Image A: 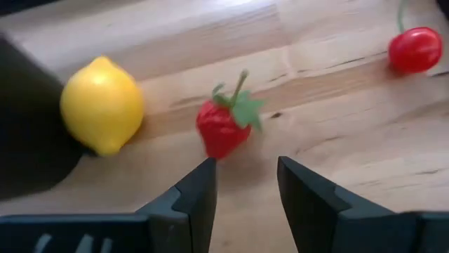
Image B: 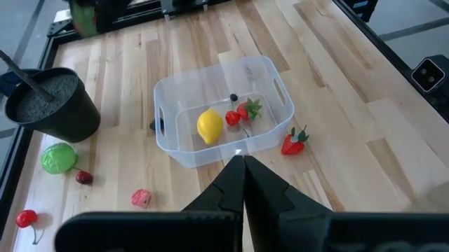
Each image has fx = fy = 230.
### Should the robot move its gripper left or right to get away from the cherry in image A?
left

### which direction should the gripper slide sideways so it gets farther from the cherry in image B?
right

